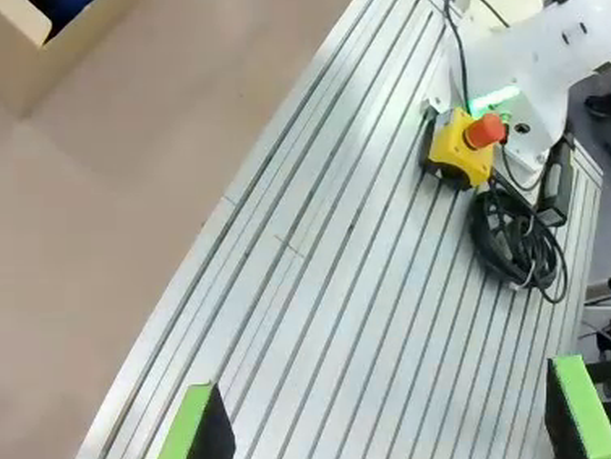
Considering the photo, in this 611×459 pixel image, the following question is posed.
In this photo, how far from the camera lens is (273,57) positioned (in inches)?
18.35

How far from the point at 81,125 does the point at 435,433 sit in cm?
50.2

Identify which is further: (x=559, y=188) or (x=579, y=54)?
(x=559, y=188)

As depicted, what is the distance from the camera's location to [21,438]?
0.296m

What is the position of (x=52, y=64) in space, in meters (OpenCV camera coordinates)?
(-0.149, -0.094, 0.314)

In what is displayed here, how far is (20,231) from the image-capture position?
0.326 metres

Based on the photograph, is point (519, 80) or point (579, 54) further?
point (519, 80)

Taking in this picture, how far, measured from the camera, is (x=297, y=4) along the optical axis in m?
0.495

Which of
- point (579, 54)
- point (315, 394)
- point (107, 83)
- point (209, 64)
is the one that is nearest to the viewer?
point (107, 83)

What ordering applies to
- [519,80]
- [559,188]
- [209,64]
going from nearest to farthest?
[209,64] → [519,80] → [559,188]

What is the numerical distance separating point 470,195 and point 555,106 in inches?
6.91

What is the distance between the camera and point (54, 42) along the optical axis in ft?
0.929

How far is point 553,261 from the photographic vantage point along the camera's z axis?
2.601 ft

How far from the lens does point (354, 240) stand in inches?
25.34

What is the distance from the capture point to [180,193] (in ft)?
1.290

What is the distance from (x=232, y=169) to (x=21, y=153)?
151 millimetres

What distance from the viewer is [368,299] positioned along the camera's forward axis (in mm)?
634

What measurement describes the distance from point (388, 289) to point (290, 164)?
0.176 m

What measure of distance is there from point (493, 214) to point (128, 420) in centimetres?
53.2

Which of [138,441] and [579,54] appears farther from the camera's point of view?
[579,54]

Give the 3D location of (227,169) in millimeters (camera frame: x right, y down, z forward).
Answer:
(-56, -43, 419)

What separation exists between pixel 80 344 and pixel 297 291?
0.942 ft

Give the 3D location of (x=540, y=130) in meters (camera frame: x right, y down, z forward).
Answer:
(0.329, -0.140, 0.775)
